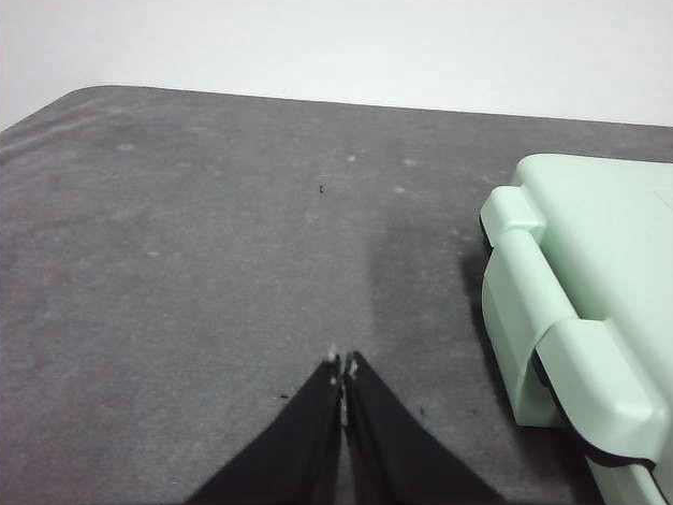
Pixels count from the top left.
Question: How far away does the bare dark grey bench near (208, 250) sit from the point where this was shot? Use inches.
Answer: It's about 14.2 inches away.

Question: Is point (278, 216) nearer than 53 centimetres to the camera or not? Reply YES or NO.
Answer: YES

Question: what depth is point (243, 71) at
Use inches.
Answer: That's 26.4 inches.

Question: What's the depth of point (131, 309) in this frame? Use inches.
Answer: That's 12.0 inches.

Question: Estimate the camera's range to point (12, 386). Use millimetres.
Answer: That's 251 millimetres.

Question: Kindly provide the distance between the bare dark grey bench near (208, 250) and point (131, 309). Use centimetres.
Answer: About 7.6 centimetres apart.

